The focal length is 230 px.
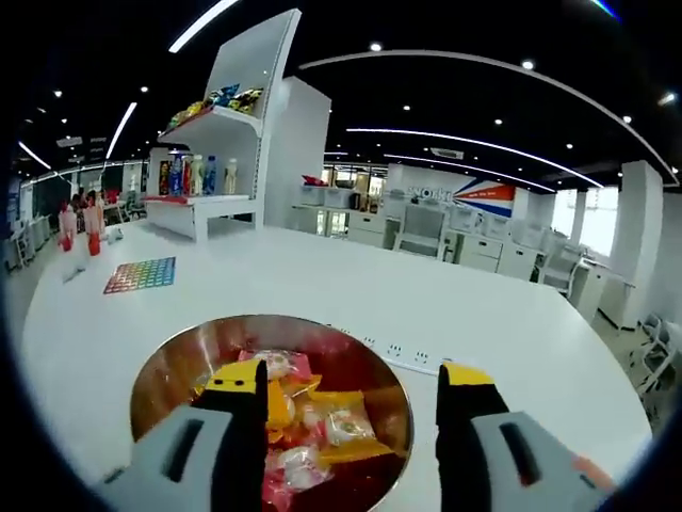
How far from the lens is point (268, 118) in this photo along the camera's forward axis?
869mm

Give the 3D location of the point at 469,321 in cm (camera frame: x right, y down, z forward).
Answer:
(24.3, 13.2, 40.0)

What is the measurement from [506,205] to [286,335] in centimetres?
670.1

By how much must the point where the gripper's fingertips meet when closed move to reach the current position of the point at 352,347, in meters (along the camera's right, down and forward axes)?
(-0.010, 0.025, 0.063)

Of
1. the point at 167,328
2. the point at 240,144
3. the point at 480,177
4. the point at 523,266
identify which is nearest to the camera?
the point at 167,328

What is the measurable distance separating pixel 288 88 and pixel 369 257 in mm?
2716

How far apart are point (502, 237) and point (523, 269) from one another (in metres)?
0.390

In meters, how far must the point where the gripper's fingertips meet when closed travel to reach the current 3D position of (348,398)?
0.066

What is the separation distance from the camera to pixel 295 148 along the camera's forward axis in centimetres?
268.3

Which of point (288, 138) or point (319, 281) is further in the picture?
point (288, 138)

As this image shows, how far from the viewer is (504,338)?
33.7 centimetres

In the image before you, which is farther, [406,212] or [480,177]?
[480,177]

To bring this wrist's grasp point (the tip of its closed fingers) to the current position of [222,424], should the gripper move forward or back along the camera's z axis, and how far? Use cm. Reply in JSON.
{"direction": "back", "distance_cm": 8.2}

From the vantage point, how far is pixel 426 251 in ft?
6.829

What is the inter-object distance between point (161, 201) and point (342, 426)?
3.516ft

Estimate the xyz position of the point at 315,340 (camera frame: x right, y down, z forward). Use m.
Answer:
(-0.033, 0.081, 0.204)

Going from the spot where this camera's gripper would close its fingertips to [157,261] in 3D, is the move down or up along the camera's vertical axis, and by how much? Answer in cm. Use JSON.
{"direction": "up", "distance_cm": 4.1}

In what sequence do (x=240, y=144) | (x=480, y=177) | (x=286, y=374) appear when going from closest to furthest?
(x=286, y=374), (x=240, y=144), (x=480, y=177)

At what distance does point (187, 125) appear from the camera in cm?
68.6

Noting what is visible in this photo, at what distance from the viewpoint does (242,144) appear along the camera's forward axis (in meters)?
0.898

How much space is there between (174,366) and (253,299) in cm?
27.3

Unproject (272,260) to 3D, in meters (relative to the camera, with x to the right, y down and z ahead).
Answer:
(-0.225, 0.011, 0.619)

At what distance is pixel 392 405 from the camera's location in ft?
0.437

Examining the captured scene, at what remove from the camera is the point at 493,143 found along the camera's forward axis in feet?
11.964

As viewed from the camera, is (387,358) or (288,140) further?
(288,140)

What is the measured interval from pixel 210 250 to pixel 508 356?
839 millimetres

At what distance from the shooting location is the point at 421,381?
0.820 feet
